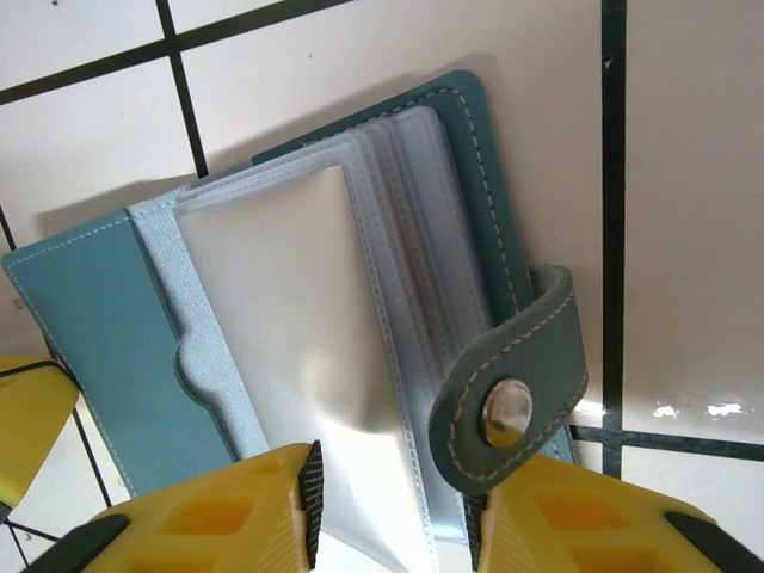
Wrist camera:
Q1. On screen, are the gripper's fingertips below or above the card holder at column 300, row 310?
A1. Below.

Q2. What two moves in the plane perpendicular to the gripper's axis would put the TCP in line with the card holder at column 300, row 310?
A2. Left by 2.0 cm / up by 2.2 cm.

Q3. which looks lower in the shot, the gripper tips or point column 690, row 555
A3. Point column 690, row 555.

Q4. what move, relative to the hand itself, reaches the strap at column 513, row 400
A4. Right by 1.8 cm / up by 2.7 cm / back by 1.3 cm.

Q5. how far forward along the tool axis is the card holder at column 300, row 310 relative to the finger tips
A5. 2.4 cm.

